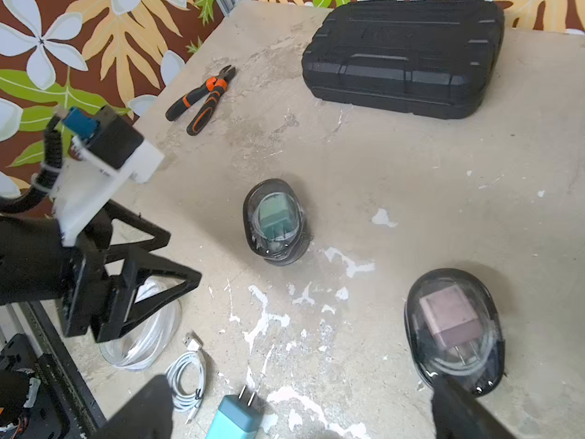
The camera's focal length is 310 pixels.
Q: According to the camera on the gripper, do we move up or down to point at the teal plug? Tell me briefly.
A: Looks like down.
Q: tcp to the pink-plug case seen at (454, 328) along the approach axis, how far
Tell me briefly.
A: 146 mm from the fingertips.
Q: lateral offset of the teal plug from the gripper fingers? Tell me briefly.
A: Best guess: 65 mm to the left.
Q: How should I move, left or right, to get my gripper in line with the pink-plug case? Tell me briefly.
A: Should be right.
Q: Along the gripper's pointing direction, how far is the fingertip plane from the teal plug? Tell me briefly.
A: About 123 mm.
